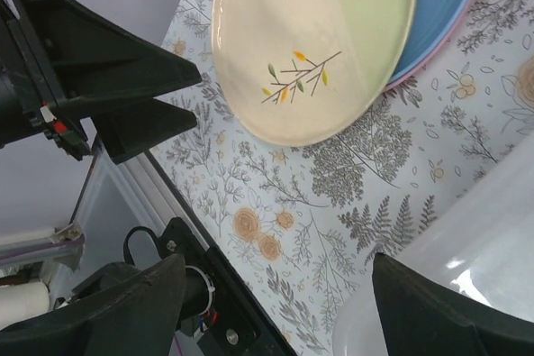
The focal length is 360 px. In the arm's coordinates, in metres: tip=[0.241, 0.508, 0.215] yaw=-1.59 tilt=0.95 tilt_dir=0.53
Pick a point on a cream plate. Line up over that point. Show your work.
Cream plate: pixel (303, 63)
Spot straight below the gripper: (412, 221)
Offset right in the image ~ -0.083 m
Offset up in the image ~ 0.133 m
Image right, in the arm's axes = (cos(yaw), sin(yaw)) = (cos(-1.59), sin(-1.59)) = (-0.019, -1.000)
Image up, in the arm's axes = (-sin(yaw), cos(yaw)) = (1.000, -0.019)
Move = offset right * image right + offset up * image up = -0.083 * (-0.019, -1.000) + 0.133 * (1.000, -0.019) = (0.135, 0.080) m
New position = tip + move = (0.241, 0.508) + (0.135, 0.080) = (0.376, 0.588) m
Distance to move = sqrt(0.135**2 + 0.080**2) = 0.157 m
Lined up already (within 0.02 m)? 0.157 >= 0.02, so no
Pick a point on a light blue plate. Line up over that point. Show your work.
Light blue plate: pixel (438, 13)
Spot straight below the gripper: (412, 221)
Offset right in the image ~ 0.021 m
Offset up in the image ~ 0.155 m
Image right, in the arm's axes = (cos(yaw), sin(yaw)) = (cos(-1.59), sin(-1.59)) = (-0.019, -1.000)
Image up, in the arm's axes = (-sin(yaw), cos(yaw)) = (1.000, -0.019)
Move = offset right * image right + offset up * image up = 0.021 * (-0.019, -1.000) + 0.155 * (1.000, -0.019) = (0.155, -0.024) m
New position = tip + move = (0.241, 0.508) + (0.155, -0.024) = (0.396, 0.484) m
Distance to move = sqrt(0.155**2 + (-0.024)**2) = 0.157 m
Lined up already (within 0.02 m)? 0.157 >= 0.02, so no
